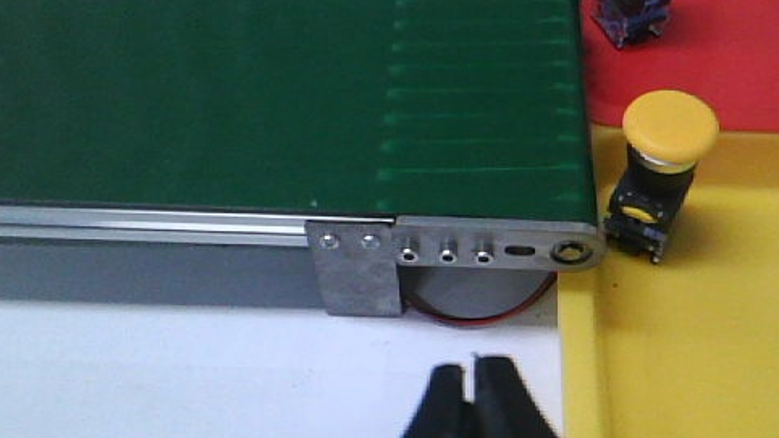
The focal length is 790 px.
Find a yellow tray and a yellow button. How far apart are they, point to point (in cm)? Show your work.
Yellow tray: at (778, 387), depth ~ 33.3 cm
Yellow button: at (669, 126), depth ~ 31.6 cm
Difference across the image ~ 11.7 cm
Depth difference = 33.3 - 31.6 = 1.7 cm
Distance = sqrt(difference across the image**2 + depth difference**2) = sqrt(11.7**2 + 1.7**2) = 11.8 cm
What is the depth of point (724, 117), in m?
0.39
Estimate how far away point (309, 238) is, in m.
0.30
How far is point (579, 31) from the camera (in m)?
0.37
